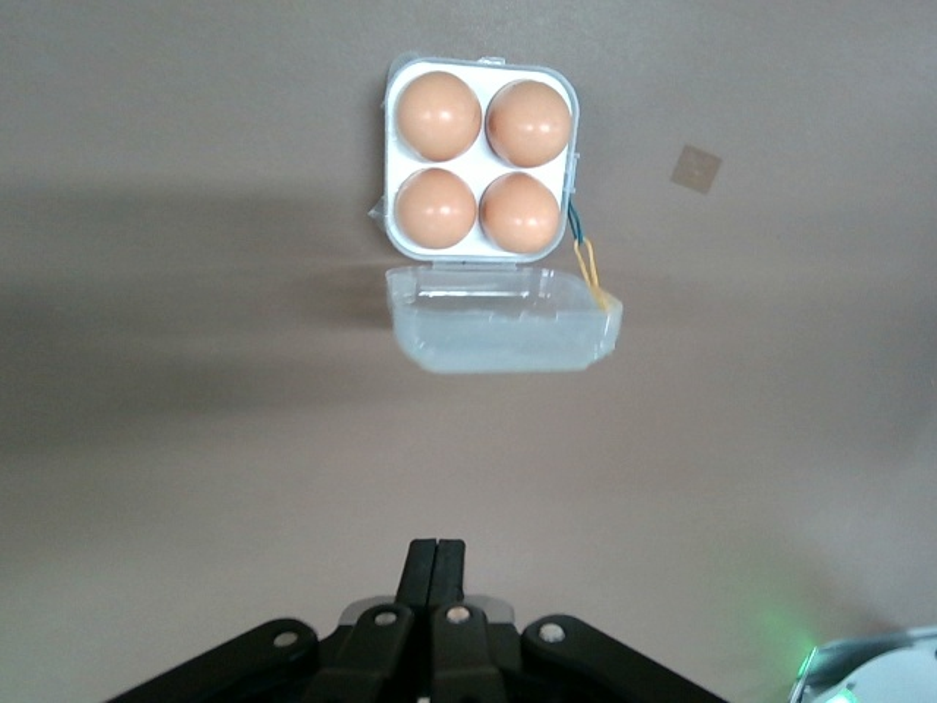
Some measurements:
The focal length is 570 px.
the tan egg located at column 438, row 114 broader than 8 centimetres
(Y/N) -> N
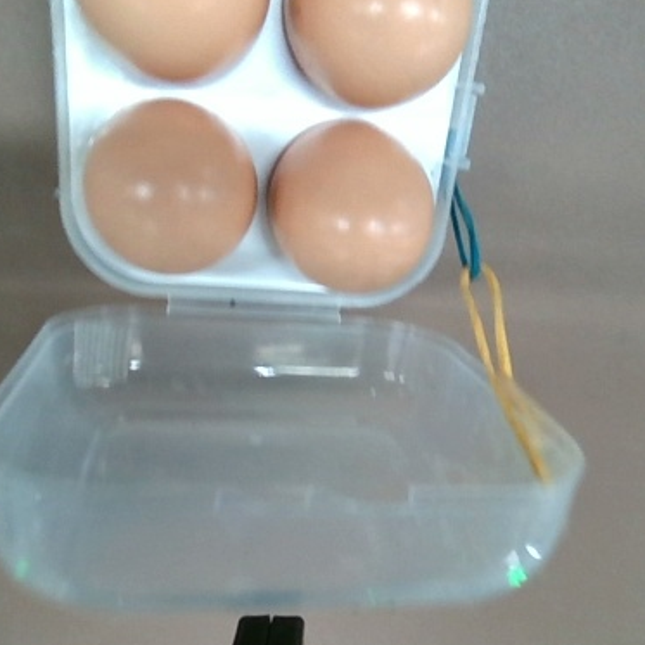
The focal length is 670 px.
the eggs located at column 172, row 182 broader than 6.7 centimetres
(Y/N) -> N
